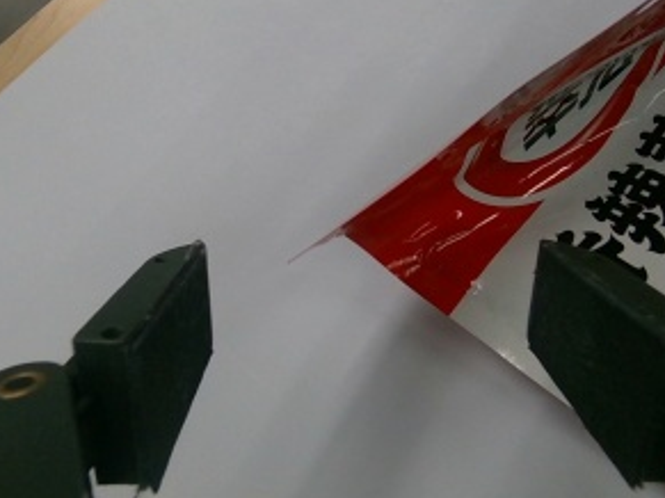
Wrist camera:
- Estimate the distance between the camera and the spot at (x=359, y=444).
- 165 mm
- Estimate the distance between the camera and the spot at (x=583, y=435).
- 153 mm
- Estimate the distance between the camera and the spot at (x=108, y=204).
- 239 mm
